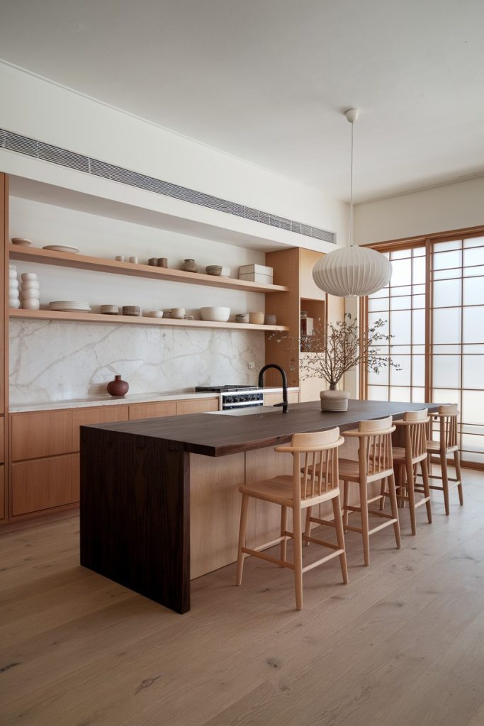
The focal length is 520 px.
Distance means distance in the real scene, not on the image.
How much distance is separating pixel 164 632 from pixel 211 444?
2.61 ft

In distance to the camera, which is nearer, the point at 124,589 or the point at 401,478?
the point at 124,589

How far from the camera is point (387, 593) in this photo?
2.54 metres

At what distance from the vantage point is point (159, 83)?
3.76m

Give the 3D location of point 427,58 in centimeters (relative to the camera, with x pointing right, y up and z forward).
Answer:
(123, 201, 344)

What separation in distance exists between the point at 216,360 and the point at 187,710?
418cm

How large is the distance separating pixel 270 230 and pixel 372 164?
48.3 inches

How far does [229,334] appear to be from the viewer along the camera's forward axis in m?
5.86

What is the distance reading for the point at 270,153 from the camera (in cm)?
509

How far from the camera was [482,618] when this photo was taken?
7.50 feet

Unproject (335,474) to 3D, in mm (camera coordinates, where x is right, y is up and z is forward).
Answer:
(476, -568, 2641)

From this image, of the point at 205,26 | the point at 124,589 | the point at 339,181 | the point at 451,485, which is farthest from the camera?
the point at 339,181

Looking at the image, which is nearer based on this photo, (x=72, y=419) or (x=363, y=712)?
(x=363, y=712)

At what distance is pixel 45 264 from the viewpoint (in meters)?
4.18

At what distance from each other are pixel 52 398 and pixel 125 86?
2.46m

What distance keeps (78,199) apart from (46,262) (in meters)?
0.56

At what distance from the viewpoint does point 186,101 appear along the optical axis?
13.2 feet

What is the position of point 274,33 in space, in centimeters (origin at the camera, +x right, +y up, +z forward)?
(20, 202, 318)

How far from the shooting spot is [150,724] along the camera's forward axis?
1.61 meters

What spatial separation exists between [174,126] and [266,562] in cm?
359

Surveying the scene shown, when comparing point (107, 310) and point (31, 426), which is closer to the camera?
point (31, 426)

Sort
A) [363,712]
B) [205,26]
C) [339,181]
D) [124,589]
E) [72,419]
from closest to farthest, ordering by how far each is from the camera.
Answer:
[363,712], [124,589], [205,26], [72,419], [339,181]

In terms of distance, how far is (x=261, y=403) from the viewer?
5414 millimetres
